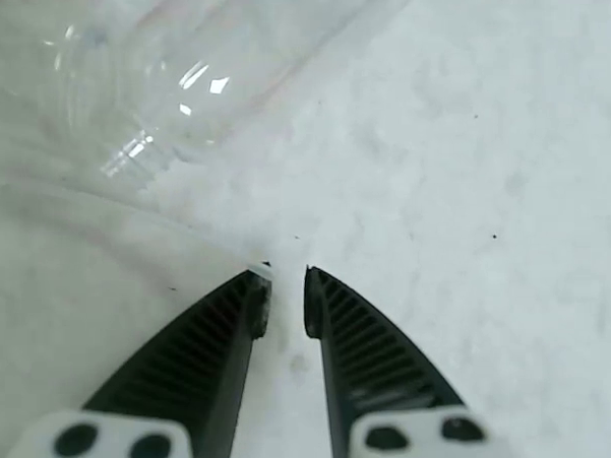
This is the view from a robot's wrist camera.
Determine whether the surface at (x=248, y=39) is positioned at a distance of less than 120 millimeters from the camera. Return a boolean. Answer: False
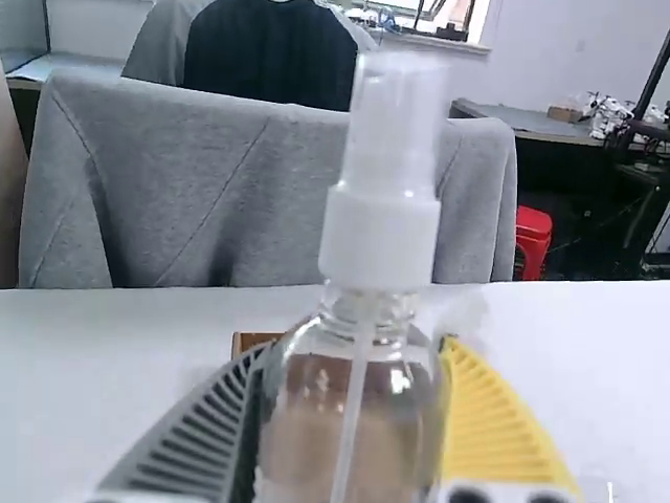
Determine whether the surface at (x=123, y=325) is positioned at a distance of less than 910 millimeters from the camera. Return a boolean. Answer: True
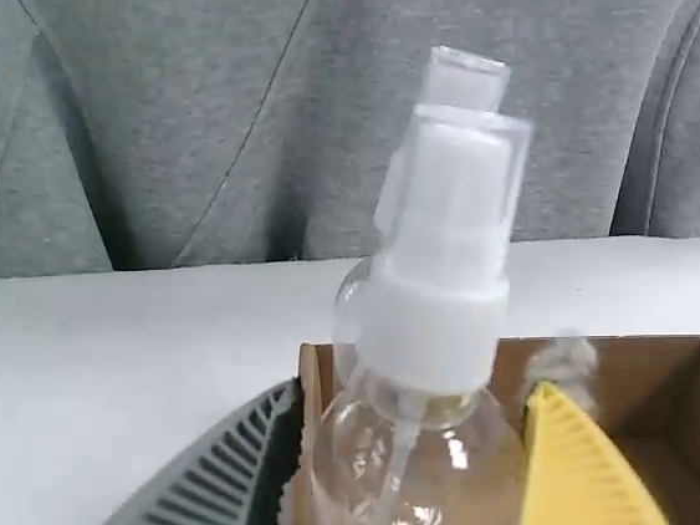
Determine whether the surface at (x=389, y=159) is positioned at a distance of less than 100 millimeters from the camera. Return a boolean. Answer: False
